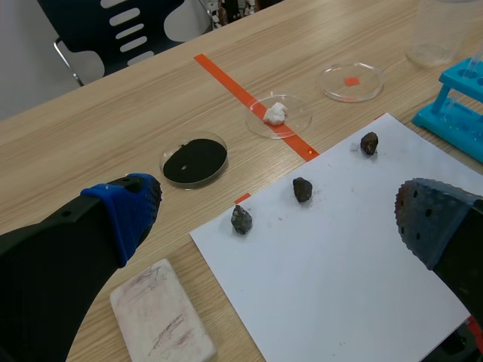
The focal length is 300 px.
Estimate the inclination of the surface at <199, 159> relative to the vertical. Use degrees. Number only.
87
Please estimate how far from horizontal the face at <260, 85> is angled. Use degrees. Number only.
0
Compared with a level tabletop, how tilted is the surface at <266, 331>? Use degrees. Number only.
1
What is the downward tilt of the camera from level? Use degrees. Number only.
51
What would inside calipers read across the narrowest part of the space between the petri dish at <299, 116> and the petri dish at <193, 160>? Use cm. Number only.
4.5
